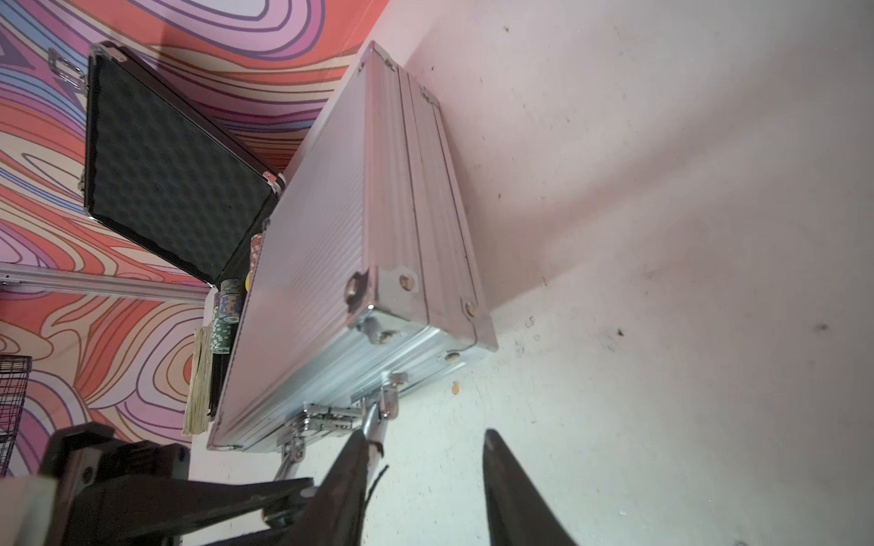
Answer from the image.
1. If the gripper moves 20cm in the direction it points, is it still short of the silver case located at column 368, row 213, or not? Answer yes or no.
no
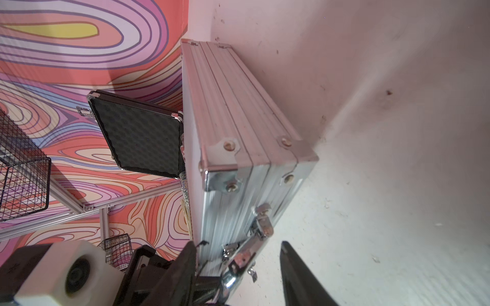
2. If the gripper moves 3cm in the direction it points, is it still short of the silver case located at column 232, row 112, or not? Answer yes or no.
yes
